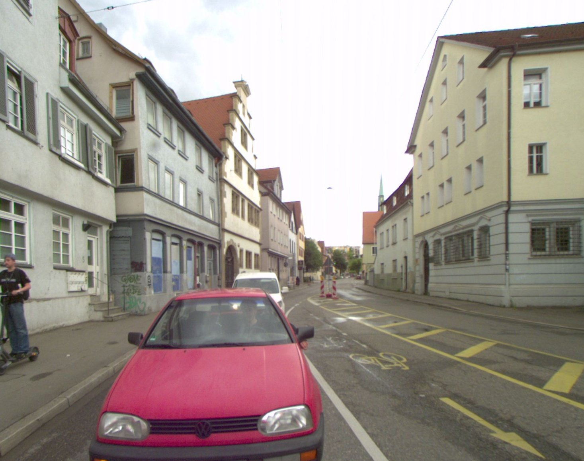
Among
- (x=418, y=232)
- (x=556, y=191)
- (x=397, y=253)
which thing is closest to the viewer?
(x=556, y=191)

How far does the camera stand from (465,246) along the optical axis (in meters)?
20.0

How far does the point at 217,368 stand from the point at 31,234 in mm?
8380

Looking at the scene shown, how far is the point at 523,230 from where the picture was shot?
659 inches

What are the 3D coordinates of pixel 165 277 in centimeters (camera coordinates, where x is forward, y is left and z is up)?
(1541, 568, -207)

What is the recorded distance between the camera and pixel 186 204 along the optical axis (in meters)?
18.7

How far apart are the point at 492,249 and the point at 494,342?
9.76 m

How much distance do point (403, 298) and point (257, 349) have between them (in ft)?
70.0

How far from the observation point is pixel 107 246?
1284cm

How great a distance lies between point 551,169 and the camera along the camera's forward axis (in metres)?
16.9

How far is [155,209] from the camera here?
1480cm

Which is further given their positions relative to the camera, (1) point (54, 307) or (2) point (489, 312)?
(2) point (489, 312)

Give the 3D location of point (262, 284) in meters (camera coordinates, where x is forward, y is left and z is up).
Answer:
(11.67, 1.05, -1.79)

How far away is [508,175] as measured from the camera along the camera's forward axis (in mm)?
16840

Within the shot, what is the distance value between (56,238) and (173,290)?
266 inches

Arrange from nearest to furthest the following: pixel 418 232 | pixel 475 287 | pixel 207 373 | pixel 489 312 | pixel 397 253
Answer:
1. pixel 207 373
2. pixel 489 312
3. pixel 475 287
4. pixel 418 232
5. pixel 397 253

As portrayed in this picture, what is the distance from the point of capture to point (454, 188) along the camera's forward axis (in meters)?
21.9

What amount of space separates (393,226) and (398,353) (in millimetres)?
29180

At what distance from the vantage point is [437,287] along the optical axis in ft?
77.6

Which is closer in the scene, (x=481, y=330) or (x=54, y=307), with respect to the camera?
(x=54, y=307)

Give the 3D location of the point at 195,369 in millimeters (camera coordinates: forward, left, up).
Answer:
(2939, 849, -1204)

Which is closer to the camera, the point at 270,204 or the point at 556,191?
the point at 556,191

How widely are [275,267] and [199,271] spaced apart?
68.0 ft
